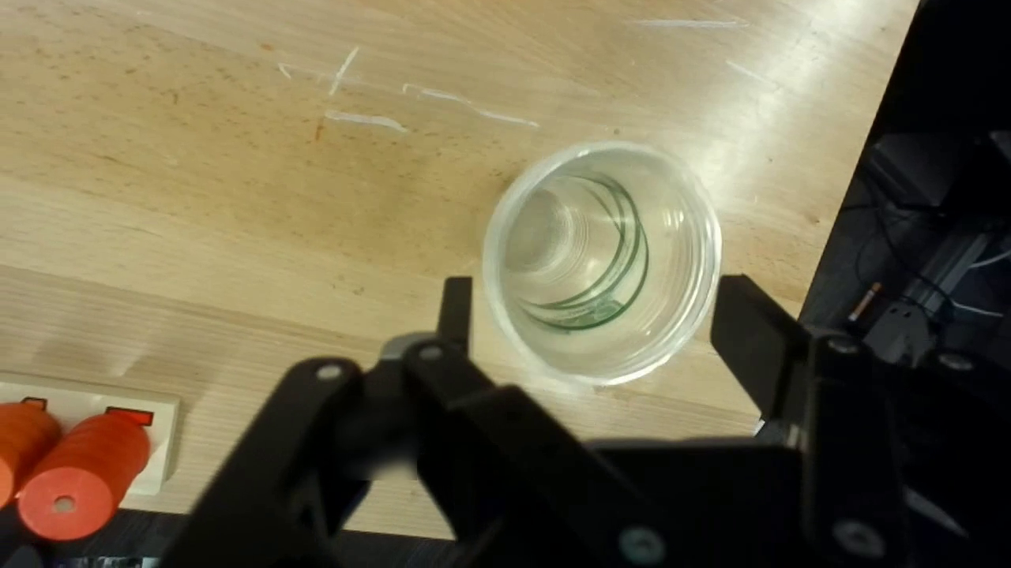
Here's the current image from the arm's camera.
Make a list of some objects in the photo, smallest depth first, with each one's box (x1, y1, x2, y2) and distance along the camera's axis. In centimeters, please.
- orange ribbed cylinder: [18, 414, 150, 540]; 25.0 cm
- orange ribbed cylinder: [0, 403, 60, 508]; 27.1 cm

